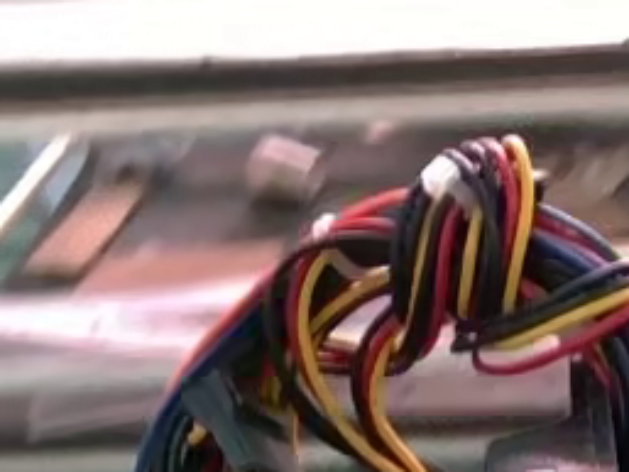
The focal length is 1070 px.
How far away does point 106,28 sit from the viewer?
1033mm

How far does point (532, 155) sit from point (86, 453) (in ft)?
2.400

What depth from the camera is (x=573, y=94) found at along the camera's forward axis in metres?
0.891

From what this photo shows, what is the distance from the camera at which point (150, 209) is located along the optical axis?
5.146ft

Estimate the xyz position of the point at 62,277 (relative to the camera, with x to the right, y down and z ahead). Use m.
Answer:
(-0.304, 0.057, 1.439)

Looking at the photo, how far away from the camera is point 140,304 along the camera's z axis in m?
1.324

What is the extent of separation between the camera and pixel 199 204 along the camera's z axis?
155.4 cm

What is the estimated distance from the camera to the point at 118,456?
3.804 ft

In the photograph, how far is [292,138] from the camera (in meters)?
1.665

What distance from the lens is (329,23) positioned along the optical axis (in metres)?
0.977

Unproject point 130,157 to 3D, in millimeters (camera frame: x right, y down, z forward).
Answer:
(-260, -110, 1720)

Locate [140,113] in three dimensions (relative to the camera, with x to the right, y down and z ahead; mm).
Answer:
(-137, -98, 968)

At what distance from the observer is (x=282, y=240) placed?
56.37 inches
